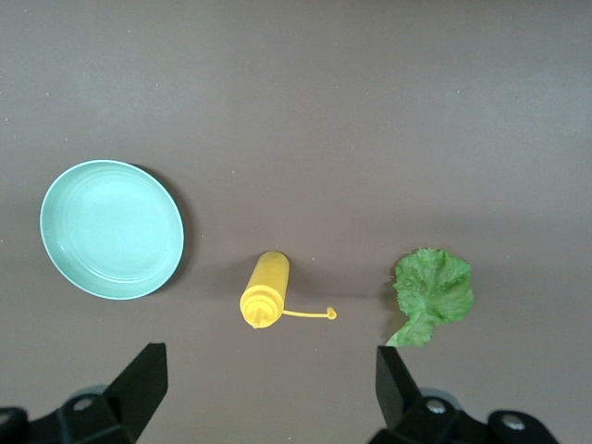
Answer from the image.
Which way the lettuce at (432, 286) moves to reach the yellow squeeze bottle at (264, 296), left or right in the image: left.
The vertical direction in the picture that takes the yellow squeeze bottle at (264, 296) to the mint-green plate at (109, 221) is up.
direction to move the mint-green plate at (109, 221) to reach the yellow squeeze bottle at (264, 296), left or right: right
